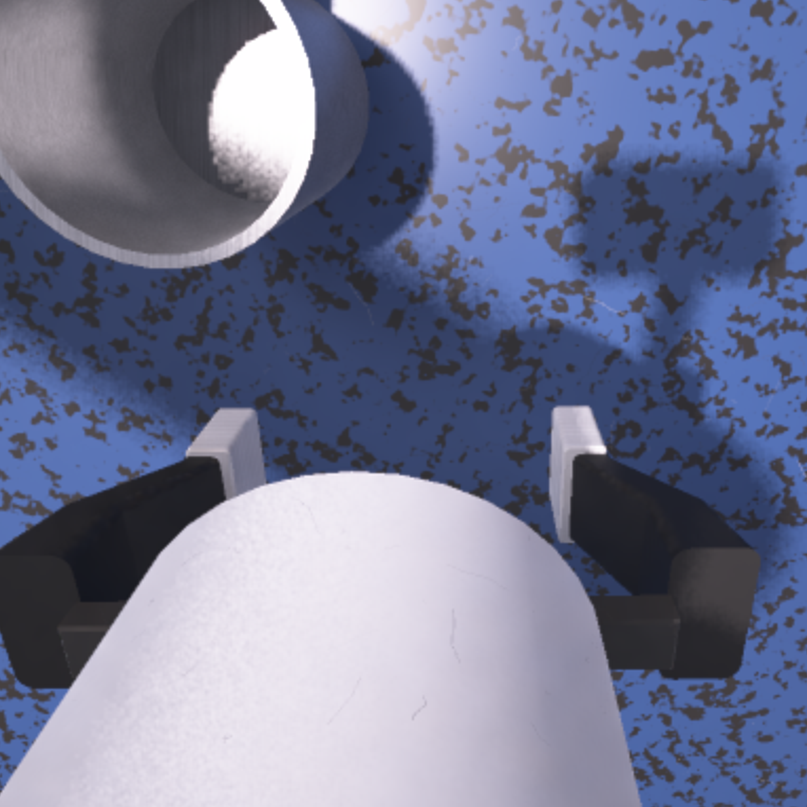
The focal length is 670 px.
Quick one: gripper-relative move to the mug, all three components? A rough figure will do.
8 centimeters left, 9 centimeters up and 9 centimeters forward, relative to the hand.

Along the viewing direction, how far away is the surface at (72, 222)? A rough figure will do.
Somewhere near 14 centimeters.

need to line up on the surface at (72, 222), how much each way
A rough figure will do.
Correction is 7 centimeters left and 5 centimeters up.

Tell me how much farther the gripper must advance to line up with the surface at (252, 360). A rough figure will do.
About 10 centimeters.

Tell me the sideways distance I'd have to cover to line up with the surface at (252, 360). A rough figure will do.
Maybe 7 centimeters left.

